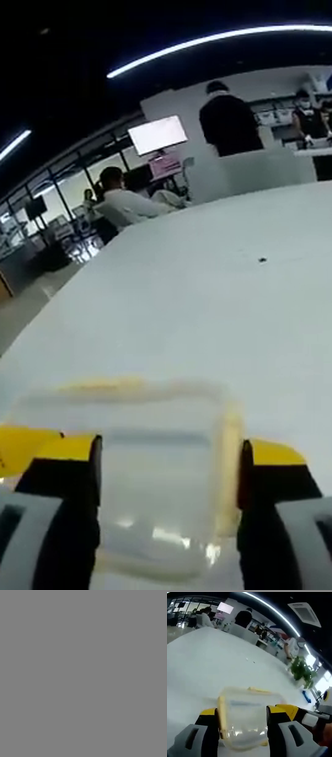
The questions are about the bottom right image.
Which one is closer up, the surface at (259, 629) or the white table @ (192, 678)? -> The white table @ (192, 678).
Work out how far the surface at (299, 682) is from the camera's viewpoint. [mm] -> ~623 mm.
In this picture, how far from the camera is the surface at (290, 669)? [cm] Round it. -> ~86 cm.
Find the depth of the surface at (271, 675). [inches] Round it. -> ~18 in.
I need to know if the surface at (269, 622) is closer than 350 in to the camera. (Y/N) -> Y.
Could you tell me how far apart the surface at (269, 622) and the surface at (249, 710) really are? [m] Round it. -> ~5.06 m.
